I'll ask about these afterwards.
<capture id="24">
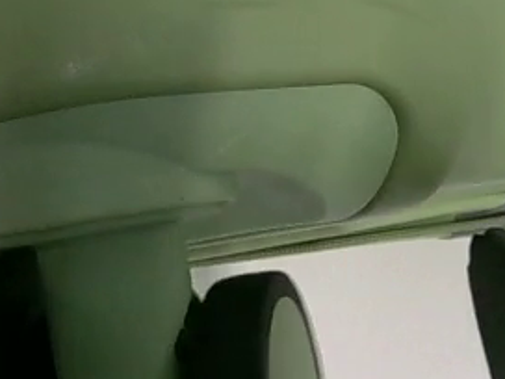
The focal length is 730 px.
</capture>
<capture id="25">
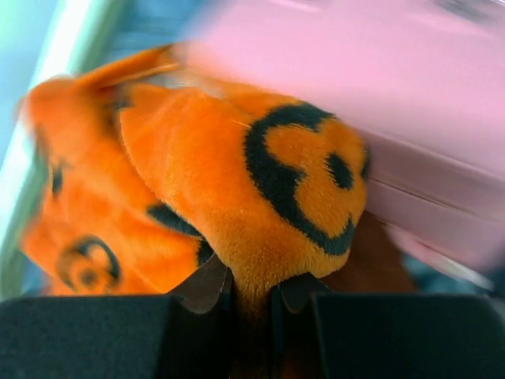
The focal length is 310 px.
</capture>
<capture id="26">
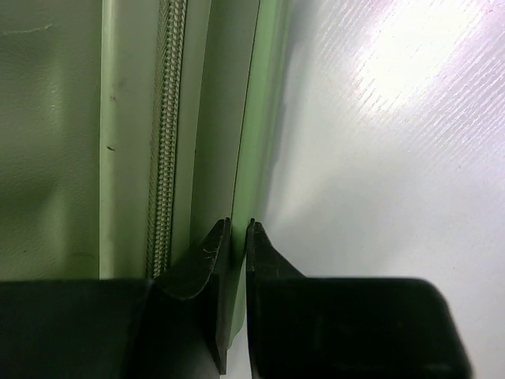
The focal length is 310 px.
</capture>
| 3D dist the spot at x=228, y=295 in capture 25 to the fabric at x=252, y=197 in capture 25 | 1.2 inches. |
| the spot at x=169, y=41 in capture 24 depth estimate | 4.3 inches. |
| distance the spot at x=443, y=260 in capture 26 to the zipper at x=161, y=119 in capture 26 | 7.3 inches. |
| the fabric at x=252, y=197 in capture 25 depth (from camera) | 3.7 inches. |
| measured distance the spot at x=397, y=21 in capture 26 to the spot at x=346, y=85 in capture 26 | 1.7 inches. |
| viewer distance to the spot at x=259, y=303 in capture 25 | 3.2 inches. |
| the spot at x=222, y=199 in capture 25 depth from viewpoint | 3.8 inches. |
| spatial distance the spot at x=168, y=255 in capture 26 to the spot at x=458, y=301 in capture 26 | 7.0 inches. |
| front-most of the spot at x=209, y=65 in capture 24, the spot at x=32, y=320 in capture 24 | The spot at x=209, y=65 in capture 24. |
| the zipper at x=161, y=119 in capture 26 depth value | 6.3 inches. |
